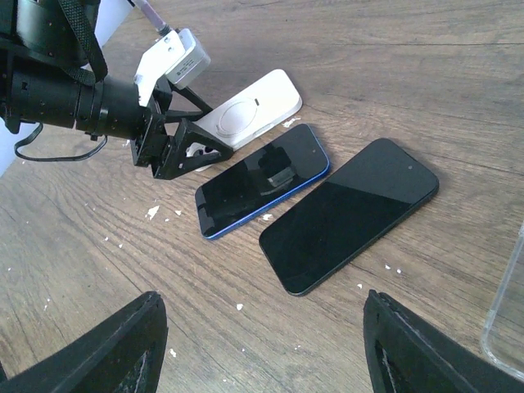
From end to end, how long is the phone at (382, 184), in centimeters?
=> I'd guess 14.6 centimeters.
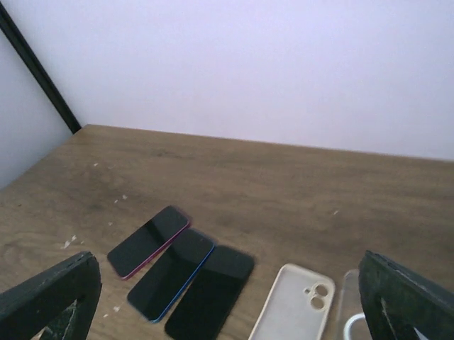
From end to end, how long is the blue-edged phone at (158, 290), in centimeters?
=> I'd guess 14.6 centimeters.
